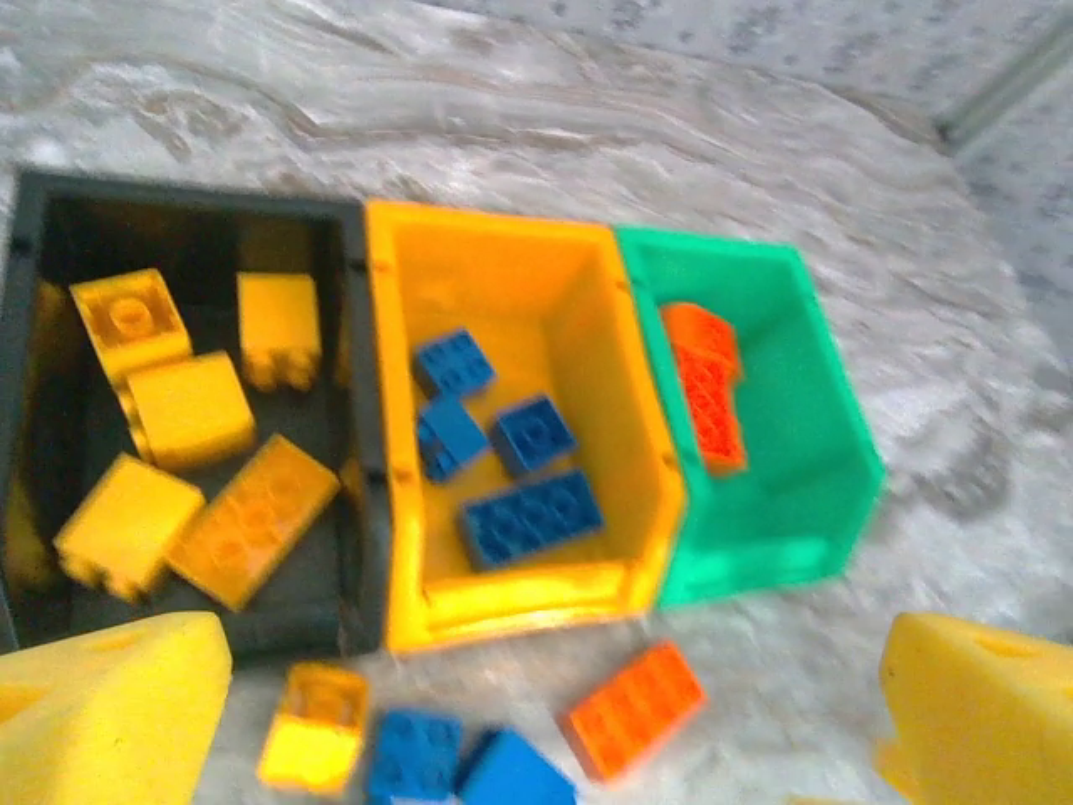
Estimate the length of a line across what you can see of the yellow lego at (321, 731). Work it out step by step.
Physical size ~ 3.3 cm
Endpoints: (274, 717), (362, 744)
Size in the image = sqrt((362 - 274)**2 + (744 - 717)**2) = 92 px
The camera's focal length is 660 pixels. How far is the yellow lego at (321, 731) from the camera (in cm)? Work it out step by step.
Distance = focal length * physical size / size in the image = 660 * 3.3 / 92 = 23.7 cm
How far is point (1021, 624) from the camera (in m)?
0.428
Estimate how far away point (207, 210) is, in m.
0.255
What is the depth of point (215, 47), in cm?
38.0
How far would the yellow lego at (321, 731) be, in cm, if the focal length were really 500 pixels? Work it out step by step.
Distance = focal length * physical size / size in the image = 500 * 3.3 / 92 = 17.9 cm
